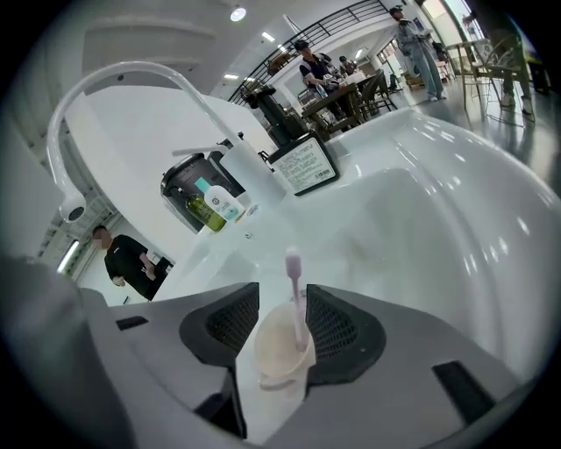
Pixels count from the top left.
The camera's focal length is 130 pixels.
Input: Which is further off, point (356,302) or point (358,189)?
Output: point (358,189)
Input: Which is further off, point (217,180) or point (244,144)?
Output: point (217,180)
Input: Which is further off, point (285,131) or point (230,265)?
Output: point (230,265)
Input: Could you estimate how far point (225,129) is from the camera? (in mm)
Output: 165 mm
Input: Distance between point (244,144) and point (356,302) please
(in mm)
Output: 218 mm
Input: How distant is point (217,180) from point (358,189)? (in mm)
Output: 1437 mm
